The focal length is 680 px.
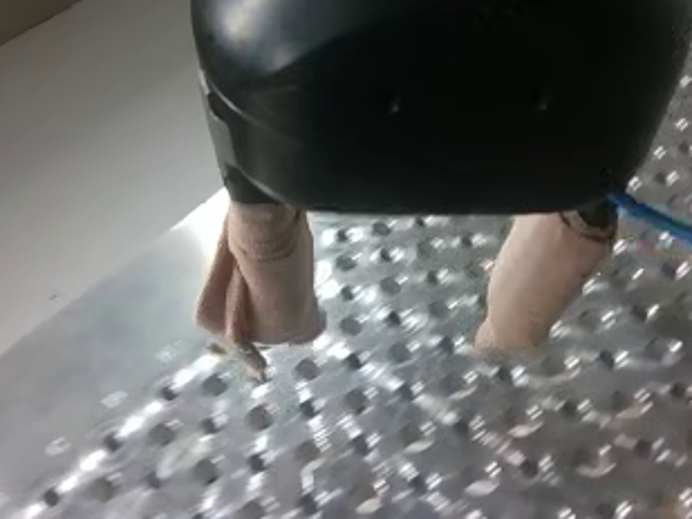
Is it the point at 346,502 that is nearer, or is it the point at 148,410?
the point at 346,502

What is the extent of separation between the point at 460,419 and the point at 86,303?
0.138 m

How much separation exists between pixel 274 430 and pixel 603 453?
8.7cm

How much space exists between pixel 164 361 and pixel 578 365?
0.125 metres

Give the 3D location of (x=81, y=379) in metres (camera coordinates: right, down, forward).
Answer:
(-0.083, 0.038, 0.215)

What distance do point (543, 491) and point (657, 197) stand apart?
0.384 feet

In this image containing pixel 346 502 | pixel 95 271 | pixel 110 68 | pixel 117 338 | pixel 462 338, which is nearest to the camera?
pixel 346 502

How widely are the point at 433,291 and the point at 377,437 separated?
5.5 centimetres

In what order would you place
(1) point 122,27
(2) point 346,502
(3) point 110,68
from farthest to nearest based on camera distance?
(1) point 122,27
(3) point 110,68
(2) point 346,502

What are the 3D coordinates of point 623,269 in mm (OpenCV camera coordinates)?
(86, 3, 210)

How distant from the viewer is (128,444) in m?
0.194

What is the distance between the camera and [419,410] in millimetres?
186

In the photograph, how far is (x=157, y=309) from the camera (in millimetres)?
232

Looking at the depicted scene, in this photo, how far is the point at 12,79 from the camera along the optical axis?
2029 millimetres

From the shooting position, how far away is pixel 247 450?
0.186m

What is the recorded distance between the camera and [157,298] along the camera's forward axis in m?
0.236

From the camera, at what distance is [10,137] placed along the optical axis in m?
1.772

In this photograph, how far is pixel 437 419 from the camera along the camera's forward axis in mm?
183

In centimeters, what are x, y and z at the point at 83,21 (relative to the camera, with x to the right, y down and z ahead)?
(-84.6, -77.0, 225.9)

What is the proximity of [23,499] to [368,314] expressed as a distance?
110 mm

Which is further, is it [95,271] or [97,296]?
[95,271]

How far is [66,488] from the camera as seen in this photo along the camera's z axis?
0.613 feet
